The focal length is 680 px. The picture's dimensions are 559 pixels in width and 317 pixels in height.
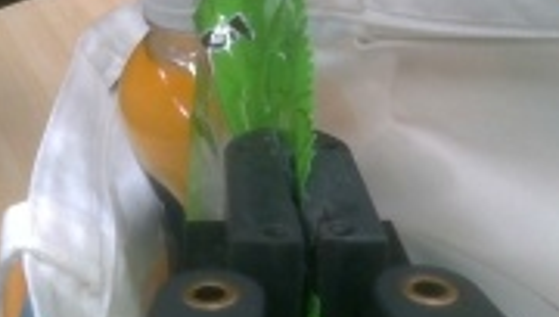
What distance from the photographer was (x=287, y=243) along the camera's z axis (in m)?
0.078

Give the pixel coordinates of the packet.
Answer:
(262, 26)

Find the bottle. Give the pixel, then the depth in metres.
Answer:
[175, 60], 0.187 metres

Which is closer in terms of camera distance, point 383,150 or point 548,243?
point 548,243

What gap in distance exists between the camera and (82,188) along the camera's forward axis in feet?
0.734

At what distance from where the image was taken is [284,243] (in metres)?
0.078

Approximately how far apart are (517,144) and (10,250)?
0.212 meters

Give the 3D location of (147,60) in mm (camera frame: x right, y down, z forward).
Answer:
(-39, -29, 194)

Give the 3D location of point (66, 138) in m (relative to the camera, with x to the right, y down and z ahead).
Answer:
(-0.076, -0.007, 0.236)

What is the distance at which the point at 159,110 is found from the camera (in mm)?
192

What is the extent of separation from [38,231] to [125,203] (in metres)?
0.046

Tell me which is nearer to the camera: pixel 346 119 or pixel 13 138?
pixel 346 119

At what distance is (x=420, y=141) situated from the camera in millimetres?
333

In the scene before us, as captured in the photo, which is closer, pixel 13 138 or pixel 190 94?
pixel 190 94

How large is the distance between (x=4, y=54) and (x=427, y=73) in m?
0.289

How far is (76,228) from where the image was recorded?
208 millimetres

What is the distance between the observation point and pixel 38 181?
21.3 cm

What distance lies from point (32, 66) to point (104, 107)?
20.4 centimetres

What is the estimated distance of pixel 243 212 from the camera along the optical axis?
8.3 cm
